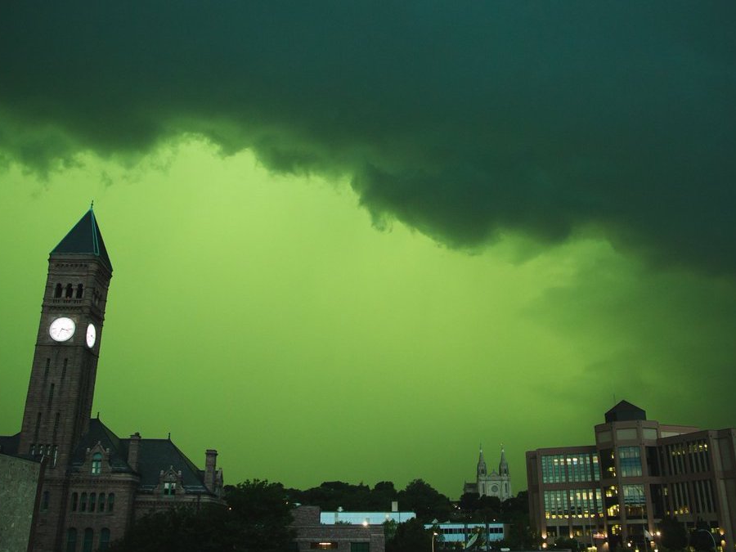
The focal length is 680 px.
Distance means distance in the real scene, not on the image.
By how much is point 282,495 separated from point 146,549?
1448cm

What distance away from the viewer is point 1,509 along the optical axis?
146 feet

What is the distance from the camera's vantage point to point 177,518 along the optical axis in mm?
71107

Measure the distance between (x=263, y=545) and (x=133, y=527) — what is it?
58.0 feet

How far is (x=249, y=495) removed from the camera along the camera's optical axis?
71.0 metres

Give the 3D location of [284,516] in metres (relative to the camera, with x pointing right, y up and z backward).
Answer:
(-8.98, -25.62, -72.20)

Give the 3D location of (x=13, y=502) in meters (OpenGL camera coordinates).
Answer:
(-23.72, -15.11, -45.66)

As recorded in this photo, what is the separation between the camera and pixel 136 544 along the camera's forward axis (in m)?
71.8

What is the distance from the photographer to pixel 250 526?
69088mm

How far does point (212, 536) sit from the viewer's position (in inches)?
2687

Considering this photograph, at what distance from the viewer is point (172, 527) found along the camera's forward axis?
70.4m

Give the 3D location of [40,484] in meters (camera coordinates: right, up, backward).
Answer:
(-23.81, -15.11, -49.54)

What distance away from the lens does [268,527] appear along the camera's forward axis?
2730 inches

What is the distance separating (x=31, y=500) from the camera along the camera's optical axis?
47.7m

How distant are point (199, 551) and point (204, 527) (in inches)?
91.4
